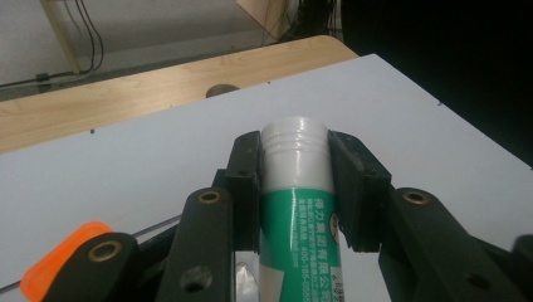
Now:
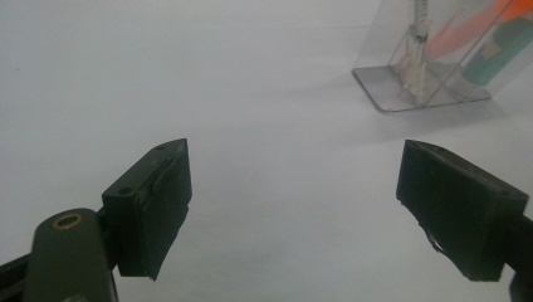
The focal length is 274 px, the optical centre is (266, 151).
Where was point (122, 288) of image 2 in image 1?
out of view
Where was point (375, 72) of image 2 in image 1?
out of view
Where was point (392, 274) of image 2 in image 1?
out of view
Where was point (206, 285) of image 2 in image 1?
out of view
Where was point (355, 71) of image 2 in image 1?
out of view
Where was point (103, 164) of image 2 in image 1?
out of view
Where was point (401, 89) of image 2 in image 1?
out of view
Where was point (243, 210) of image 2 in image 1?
out of view
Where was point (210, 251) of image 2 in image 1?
out of view
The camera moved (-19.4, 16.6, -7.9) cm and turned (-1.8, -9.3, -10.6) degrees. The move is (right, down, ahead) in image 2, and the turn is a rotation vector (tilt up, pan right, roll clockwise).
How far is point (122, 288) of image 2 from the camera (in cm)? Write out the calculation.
Match in image 1: out of view, so can't triangulate
Estimated depth ~ 13.0 cm
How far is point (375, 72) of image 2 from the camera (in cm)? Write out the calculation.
Match in image 1: out of view, so can't triangulate
Estimated depth ~ 23.4 cm
